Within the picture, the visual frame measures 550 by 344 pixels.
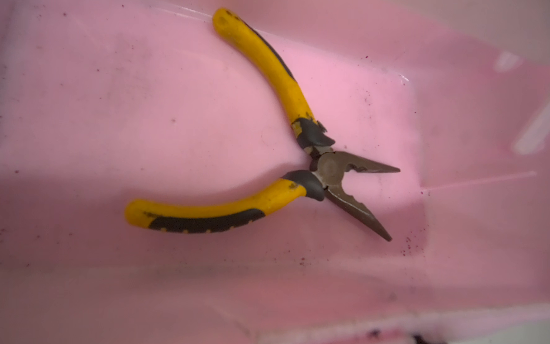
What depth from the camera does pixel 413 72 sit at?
0.576ft

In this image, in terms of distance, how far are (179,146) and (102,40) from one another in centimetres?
6.6

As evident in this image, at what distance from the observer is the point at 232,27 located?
0.12m

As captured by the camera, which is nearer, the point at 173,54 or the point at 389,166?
the point at 173,54

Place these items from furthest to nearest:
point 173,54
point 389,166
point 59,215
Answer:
point 389,166
point 173,54
point 59,215

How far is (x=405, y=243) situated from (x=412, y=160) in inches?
2.36

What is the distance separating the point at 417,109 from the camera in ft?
0.58

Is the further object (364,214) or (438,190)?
(438,190)

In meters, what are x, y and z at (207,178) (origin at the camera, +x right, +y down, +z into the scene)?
(-0.039, 0.003, 0.118)

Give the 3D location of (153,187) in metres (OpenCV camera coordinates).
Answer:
(-0.065, 0.008, 0.108)

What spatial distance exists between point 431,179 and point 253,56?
15.8 cm

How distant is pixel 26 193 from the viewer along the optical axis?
9.0 cm

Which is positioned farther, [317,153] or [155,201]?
[317,153]

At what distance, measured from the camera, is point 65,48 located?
103 millimetres

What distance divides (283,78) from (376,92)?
81 millimetres

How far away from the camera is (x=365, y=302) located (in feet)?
0.39

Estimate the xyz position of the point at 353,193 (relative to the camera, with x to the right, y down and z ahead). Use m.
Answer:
(0.054, 0.014, 0.147)

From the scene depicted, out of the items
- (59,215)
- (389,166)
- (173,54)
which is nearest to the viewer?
(59,215)

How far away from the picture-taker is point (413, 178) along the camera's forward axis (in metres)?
0.17

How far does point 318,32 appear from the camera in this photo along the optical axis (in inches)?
5.77

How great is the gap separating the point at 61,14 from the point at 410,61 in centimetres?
22.7

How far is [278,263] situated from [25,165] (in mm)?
134

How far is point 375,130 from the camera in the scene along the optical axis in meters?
0.16
